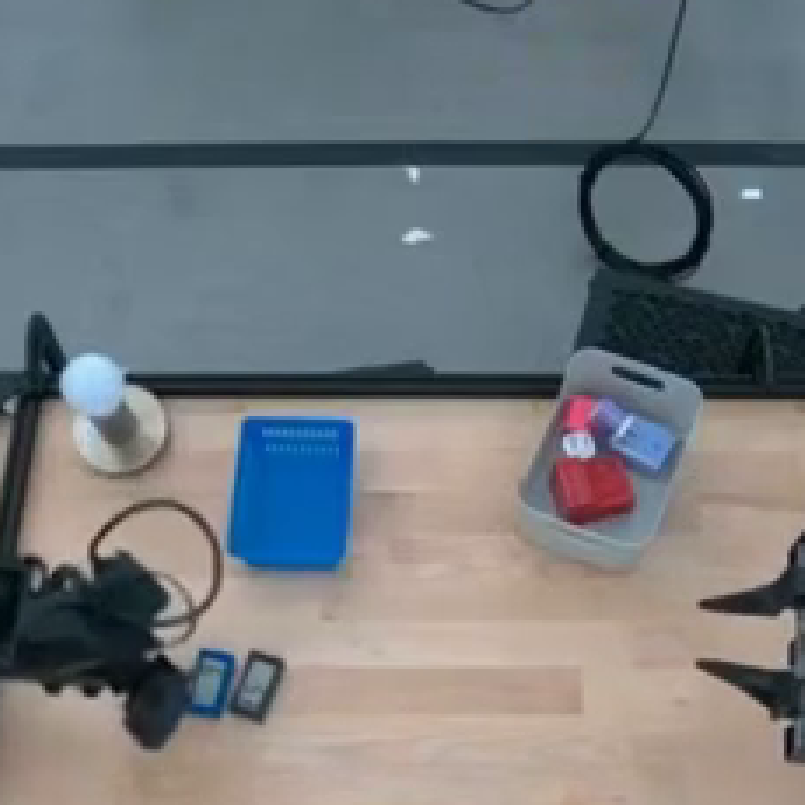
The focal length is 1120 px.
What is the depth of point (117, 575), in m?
0.875
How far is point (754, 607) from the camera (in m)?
0.897
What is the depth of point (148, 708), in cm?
86.2
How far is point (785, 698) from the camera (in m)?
0.849
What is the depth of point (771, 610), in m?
0.907
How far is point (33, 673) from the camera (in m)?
0.822
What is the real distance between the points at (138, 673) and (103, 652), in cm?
12.8
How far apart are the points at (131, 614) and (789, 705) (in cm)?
49.4
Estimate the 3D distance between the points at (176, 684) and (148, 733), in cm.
4.3
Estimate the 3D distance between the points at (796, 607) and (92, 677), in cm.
56.2
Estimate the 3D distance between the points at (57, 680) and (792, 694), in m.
0.559
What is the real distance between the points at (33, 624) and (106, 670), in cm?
12.0
